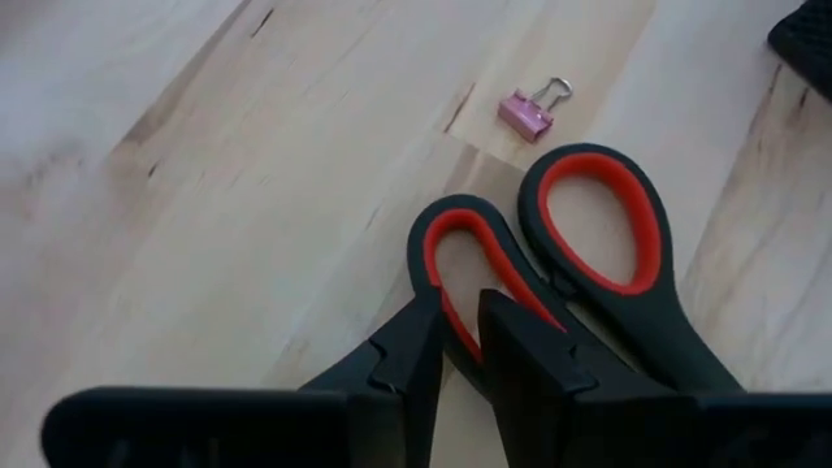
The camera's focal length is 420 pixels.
Quick one: the scissors relative to the gripper fingertips, in cm, axes x forward, y left, z up?
=> [0.0, -4.7, 0.1]
Assuming the axes x forward, y left, z up, what is the location of the pink binder clip in cm relative to the camera?
=> [13.0, -3.2, 3.9]
